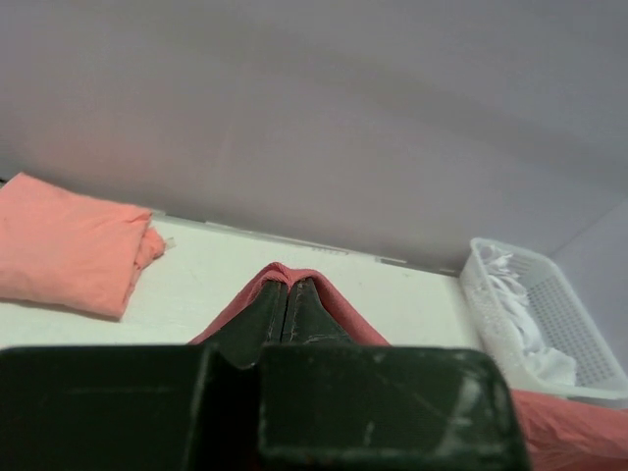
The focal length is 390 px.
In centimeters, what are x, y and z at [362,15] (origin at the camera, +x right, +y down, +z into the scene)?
(7.5, -29.9, 51.0)

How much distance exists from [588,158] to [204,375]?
34.79 inches

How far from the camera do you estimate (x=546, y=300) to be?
90.7cm

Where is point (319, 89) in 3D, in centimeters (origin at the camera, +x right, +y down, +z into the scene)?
(1.9, -22.7, 58.4)

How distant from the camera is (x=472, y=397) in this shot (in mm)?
31

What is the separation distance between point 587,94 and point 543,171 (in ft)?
0.511

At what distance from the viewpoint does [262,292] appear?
0.118 m

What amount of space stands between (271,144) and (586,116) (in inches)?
21.21

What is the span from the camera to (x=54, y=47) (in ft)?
1.680

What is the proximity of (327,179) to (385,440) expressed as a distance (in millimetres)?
698

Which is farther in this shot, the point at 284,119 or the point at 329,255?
the point at 329,255

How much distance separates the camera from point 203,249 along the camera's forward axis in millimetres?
701

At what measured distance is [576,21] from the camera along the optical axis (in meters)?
0.534

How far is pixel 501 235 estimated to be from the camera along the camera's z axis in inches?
34.38

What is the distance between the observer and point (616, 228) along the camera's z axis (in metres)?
0.814

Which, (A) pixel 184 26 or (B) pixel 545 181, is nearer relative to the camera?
(A) pixel 184 26
